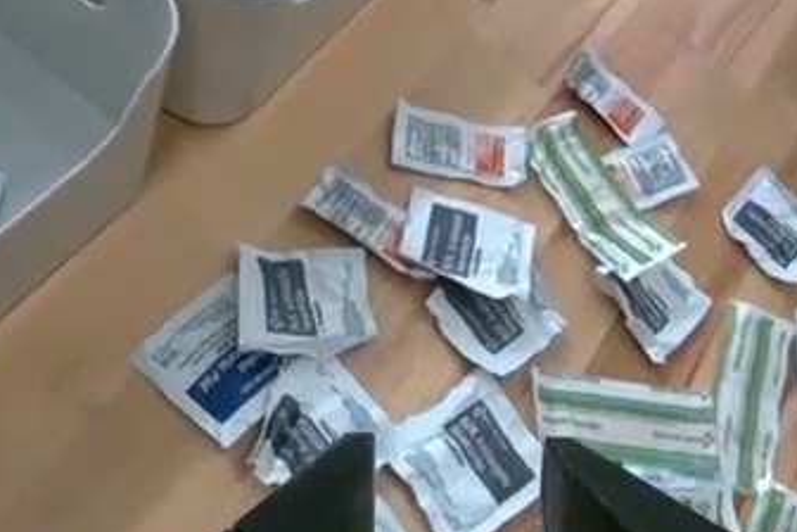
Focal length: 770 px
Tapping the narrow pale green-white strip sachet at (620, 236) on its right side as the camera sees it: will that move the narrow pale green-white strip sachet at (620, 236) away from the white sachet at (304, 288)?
No.

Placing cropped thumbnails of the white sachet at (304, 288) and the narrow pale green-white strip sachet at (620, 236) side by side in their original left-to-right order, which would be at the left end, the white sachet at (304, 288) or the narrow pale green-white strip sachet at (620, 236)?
The white sachet.

